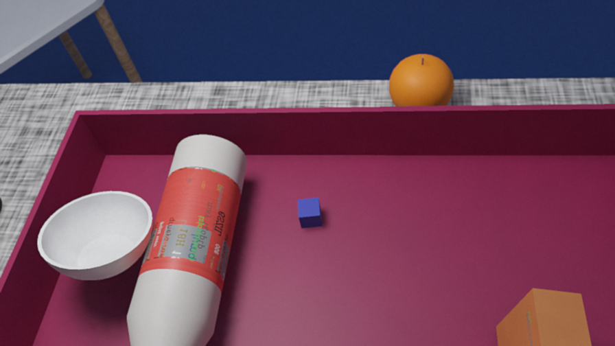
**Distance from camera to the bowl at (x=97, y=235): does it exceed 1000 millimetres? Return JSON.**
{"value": false}

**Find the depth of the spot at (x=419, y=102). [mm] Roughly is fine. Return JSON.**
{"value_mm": 607}

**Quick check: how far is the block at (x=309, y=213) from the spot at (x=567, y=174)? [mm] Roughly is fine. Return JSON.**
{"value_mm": 269}

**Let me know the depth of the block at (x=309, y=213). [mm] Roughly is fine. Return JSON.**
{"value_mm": 563}

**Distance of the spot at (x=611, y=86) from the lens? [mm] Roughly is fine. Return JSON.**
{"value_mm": 643}

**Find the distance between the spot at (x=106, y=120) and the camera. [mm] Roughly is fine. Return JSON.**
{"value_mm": 618}

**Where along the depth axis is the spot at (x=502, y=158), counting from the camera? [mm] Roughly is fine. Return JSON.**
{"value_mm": 599}

